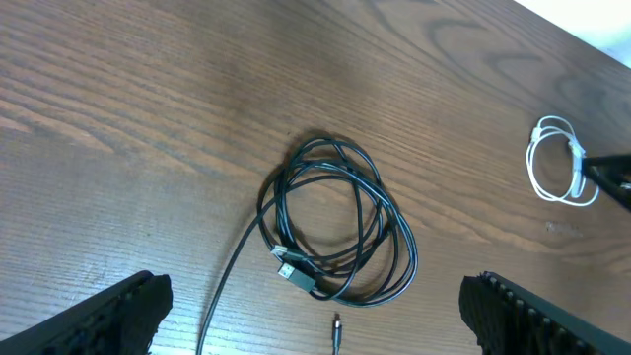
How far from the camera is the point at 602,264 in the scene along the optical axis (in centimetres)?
50.2

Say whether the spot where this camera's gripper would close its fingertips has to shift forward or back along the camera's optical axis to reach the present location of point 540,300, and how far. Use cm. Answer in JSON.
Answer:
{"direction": "back", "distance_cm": 1.9}

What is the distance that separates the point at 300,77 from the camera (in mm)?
343

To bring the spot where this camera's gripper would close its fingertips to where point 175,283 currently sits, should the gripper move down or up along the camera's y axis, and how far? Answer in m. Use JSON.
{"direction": "down", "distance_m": 0.063}

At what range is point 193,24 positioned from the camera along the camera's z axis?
308 millimetres

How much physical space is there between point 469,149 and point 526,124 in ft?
0.38

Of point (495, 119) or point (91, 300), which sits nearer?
point (91, 300)

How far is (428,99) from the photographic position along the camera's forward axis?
399 mm

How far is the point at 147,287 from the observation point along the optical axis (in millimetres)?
87

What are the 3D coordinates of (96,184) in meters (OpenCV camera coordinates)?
(-0.192, 0.006, 0.274)

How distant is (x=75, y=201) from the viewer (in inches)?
10.58

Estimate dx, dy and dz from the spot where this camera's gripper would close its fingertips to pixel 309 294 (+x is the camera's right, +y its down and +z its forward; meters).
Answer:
(-0.008, 0.088, 0.239)

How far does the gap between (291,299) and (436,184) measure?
0.723ft

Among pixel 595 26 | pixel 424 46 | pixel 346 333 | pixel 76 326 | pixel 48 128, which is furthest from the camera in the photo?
pixel 595 26

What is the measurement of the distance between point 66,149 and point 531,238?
0.56m

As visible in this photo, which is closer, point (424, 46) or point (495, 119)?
point (424, 46)

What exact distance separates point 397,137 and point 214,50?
222 mm

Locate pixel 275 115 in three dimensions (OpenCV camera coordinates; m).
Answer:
(-0.044, -0.064, 0.332)

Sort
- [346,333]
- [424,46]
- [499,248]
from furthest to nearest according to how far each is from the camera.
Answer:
[499,248], [424,46], [346,333]

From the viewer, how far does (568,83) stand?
1.619 feet

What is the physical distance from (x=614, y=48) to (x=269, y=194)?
0.61 meters

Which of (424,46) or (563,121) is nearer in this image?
(424,46)

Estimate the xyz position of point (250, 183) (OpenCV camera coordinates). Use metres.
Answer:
(-0.067, 0.006, 0.320)

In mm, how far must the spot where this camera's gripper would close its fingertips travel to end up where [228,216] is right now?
232

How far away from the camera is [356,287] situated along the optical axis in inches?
13.93

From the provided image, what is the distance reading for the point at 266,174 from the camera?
0.33 m

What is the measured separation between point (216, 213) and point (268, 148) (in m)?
0.08
